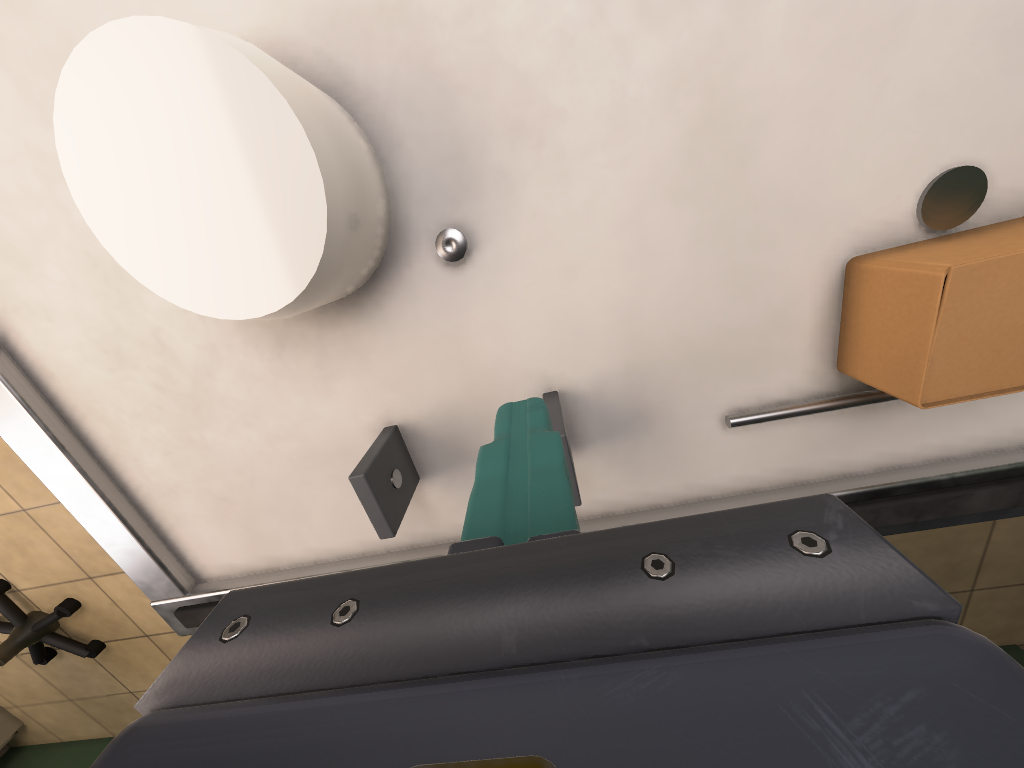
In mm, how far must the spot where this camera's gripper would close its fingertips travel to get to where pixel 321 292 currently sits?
336

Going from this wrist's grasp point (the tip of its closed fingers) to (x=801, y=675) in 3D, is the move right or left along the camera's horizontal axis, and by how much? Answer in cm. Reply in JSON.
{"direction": "right", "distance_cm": 2.4}

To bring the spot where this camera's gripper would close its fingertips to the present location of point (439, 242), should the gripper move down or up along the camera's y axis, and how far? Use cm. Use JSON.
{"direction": "up", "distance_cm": 19.3}

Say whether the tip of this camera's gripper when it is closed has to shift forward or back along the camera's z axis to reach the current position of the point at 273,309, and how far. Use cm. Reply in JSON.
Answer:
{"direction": "forward", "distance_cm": 21.8}

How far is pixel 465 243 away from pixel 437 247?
1.42 inches

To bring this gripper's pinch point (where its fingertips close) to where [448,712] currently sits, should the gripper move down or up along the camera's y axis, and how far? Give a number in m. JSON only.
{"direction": "down", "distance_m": 0.023}

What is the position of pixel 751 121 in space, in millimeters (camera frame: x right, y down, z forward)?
(269, -295, 407)

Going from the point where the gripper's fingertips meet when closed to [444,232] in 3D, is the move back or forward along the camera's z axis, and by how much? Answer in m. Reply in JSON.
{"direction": "forward", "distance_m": 0.299}

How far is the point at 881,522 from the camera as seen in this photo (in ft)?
1.825

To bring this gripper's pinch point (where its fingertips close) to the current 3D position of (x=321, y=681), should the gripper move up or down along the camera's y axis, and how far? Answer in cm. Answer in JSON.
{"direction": "down", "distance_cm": 2.6}

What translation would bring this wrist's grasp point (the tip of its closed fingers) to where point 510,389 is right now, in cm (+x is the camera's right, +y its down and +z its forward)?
(-0.8, -0.7, 39.6)

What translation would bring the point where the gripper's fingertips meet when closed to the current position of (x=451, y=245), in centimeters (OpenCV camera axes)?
(-8.2, -19.0, 30.5)

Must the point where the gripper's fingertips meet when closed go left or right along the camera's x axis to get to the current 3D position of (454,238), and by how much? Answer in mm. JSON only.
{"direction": "left", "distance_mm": 77}

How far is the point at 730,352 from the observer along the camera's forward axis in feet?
1.680

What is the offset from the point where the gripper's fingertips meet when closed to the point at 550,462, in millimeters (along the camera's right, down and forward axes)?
(5, 7, -48)

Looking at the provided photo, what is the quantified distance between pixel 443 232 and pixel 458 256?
3.3cm

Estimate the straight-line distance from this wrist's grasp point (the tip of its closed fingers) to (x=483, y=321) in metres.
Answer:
0.374

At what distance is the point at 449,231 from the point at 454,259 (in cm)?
3.3

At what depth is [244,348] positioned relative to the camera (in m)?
0.539

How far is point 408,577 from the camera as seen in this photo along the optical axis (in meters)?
0.063
